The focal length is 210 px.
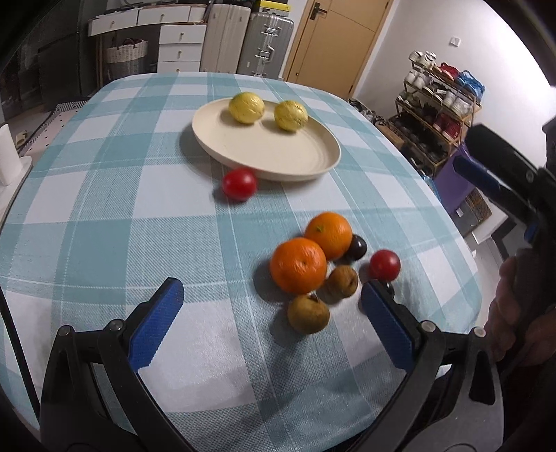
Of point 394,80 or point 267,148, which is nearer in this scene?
point 267,148

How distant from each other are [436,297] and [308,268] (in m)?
0.22

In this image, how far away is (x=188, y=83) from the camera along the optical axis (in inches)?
16.86

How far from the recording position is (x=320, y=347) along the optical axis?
15.0 centimetres

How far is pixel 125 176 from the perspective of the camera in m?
0.21

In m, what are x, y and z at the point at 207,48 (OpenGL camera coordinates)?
(-0.559, 1.444, -1.333)

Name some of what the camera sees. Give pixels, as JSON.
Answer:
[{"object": "plate", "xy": [271, 163]}]

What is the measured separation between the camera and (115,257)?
149mm

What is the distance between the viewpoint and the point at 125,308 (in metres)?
0.13

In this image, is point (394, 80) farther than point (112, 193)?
Yes

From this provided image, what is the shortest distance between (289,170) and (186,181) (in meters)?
0.13

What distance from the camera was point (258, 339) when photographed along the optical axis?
0.14m

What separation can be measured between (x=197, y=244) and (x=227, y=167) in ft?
0.38

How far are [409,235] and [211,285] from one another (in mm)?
279

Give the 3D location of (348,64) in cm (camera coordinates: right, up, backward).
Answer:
(99.0, 199.8, -212.9)

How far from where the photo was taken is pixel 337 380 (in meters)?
0.13

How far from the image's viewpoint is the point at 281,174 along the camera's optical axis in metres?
0.23

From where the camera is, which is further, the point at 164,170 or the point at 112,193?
the point at 164,170
